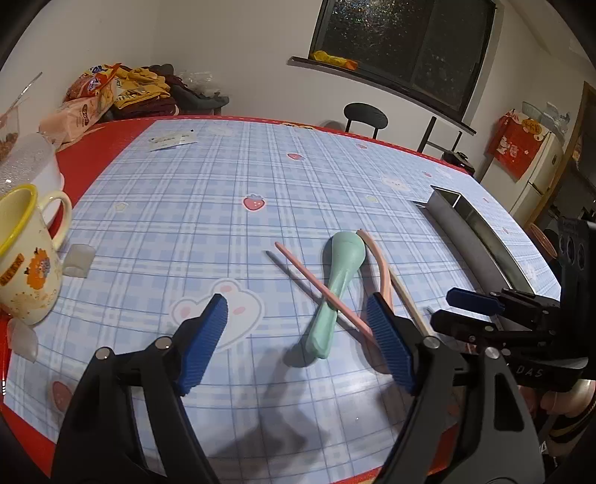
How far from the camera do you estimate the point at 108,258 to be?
6.12 inches

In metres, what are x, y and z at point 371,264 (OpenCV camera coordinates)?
(0.075, 0.026, 0.224)

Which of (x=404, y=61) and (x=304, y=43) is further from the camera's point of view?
(x=404, y=61)

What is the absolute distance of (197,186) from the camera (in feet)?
0.843

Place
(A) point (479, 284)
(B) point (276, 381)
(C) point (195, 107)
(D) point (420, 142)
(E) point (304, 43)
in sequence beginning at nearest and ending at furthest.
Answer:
1. (B) point (276, 381)
2. (A) point (479, 284)
3. (C) point (195, 107)
4. (E) point (304, 43)
5. (D) point (420, 142)

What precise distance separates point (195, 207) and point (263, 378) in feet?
0.601

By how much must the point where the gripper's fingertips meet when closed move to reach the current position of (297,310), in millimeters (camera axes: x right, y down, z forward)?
(0, 20, 40)

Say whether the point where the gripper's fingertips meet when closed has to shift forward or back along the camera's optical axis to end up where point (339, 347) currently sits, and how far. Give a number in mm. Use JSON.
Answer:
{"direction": "forward", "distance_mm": 23}

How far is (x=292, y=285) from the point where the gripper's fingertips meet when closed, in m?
0.057

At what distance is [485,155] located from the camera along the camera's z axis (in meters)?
1.521

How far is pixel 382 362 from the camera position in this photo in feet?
0.489

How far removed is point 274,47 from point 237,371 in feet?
4.286

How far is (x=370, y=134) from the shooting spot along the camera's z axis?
1.272 metres

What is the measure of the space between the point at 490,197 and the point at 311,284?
79.7 cm

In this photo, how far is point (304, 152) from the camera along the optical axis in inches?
15.64

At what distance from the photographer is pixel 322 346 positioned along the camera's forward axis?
14.1cm

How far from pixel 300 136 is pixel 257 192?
256mm

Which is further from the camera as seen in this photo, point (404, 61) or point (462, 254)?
point (404, 61)

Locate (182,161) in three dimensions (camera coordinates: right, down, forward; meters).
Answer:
(-0.171, -0.115, 0.295)

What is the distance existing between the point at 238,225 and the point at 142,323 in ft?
0.435

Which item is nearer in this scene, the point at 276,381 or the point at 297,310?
the point at 276,381

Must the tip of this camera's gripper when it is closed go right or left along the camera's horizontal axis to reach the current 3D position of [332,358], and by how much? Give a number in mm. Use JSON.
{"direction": "right", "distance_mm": 25}

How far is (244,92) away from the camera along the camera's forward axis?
1.013 meters

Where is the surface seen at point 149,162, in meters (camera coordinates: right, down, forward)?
(-0.222, -0.114, 0.278)

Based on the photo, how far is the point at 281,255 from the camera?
20.8cm

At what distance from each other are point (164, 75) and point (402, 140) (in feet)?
4.860

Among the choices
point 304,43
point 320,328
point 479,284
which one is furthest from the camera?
point 304,43
